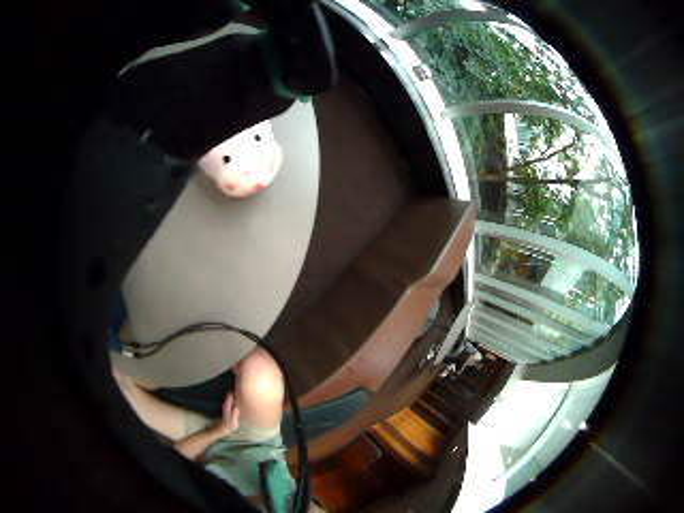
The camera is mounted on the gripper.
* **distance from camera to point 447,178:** 37in
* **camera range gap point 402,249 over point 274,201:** 24in
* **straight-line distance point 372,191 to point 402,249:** 17in
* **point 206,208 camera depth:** 8in
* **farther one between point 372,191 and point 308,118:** Point 372,191
